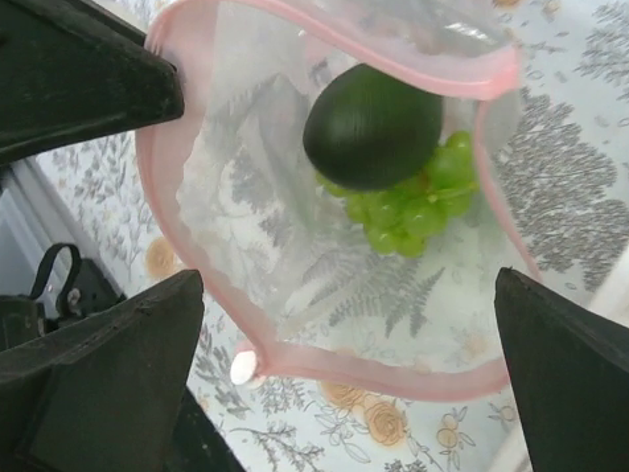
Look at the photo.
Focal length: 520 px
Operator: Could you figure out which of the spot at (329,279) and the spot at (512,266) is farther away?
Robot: spot at (329,279)
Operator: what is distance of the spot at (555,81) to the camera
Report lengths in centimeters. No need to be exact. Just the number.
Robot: 29
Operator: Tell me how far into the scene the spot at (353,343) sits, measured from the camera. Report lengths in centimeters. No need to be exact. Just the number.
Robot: 36
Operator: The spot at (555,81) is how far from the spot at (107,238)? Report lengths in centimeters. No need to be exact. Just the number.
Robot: 43
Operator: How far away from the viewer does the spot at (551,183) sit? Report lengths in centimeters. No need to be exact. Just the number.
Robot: 29
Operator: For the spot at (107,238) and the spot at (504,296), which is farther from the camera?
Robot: spot at (107,238)
